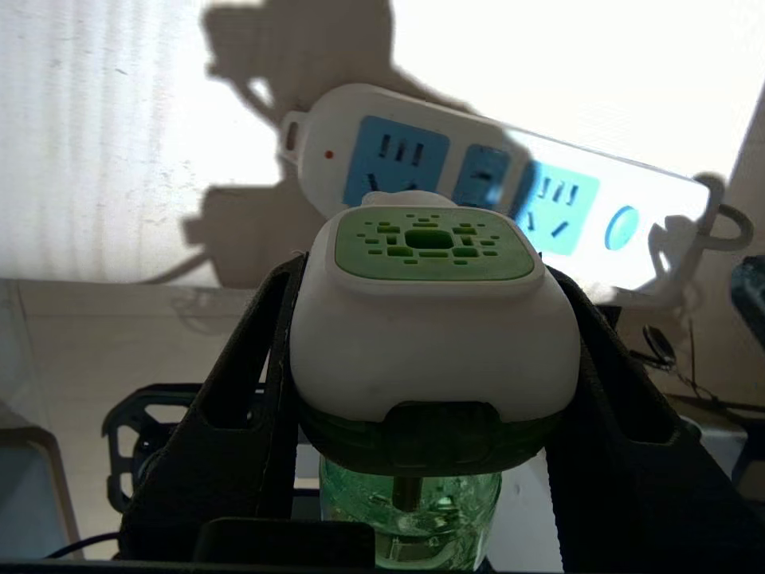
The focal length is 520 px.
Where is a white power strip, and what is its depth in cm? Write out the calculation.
Location: (613, 216)
Edges: (280, 134), (698, 256)
Apparent size = √((698 - 280)² + (256 - 134)²) = 435 px
Real size ≈ 20.1 cm
Distance from the camera = focal length · real size / apparent size = 520 · 20.1 / 435 = 24.0 cm
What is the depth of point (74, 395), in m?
1.132
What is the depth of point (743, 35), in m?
0.229
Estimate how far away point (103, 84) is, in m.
0.207
